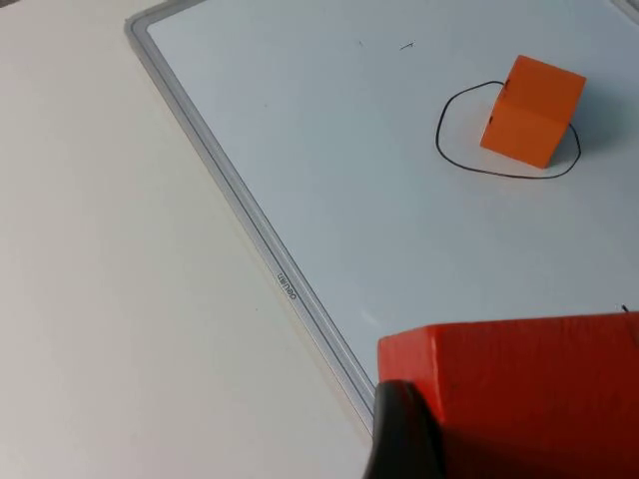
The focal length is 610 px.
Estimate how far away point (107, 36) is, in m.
0.543
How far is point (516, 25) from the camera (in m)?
0.531
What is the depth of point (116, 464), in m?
0.375
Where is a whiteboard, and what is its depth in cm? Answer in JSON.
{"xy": [303, 100], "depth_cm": 49.8}
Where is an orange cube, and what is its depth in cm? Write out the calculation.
Position in the image: (535, 104)
Endpoints: (515, 158), (550, 65)
Span in the image = sqrt((550 - 515)**2 + (158 - 65)**2) = 99 px
Physical span ~ 6.9 cm
Distance from the camera = focal length * physical span / span in the image = 610 * 6.9 / 99 = 42.5 cm
